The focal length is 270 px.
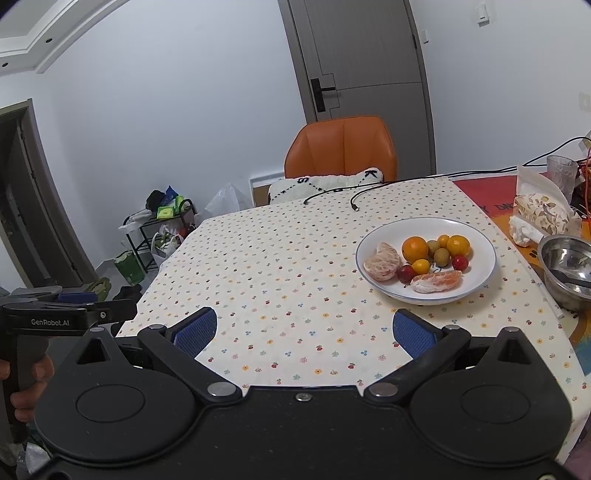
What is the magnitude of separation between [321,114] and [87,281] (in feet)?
9.236

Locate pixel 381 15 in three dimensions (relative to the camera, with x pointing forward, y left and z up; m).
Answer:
(1.320, -0.514, 1.534)

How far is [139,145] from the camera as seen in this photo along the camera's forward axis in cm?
182.8

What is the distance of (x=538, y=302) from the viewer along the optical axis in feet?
0.841

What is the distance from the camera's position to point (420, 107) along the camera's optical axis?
1.634m

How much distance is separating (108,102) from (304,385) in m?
2.504

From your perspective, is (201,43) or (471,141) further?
(201,43)

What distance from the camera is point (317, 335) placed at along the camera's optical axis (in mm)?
326

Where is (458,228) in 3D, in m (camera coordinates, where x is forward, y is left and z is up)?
(0.398, -0.250, 0.025)

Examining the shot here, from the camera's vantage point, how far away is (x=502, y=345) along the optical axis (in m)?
0.067

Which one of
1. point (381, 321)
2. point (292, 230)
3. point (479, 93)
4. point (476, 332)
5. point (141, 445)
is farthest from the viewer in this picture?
point (479, 93)

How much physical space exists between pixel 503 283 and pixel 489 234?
0.130 metres

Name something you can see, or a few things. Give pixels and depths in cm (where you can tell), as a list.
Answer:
- white plate (484,270): 31.1 cm
- glass (562,171)
- steel bowl (567,271)

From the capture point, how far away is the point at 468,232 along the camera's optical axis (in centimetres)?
38.2

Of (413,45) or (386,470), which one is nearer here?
(386,470)

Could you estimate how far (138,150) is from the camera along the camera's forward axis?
184.6cm

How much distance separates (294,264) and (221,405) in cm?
42.5

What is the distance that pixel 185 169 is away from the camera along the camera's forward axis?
1932mm
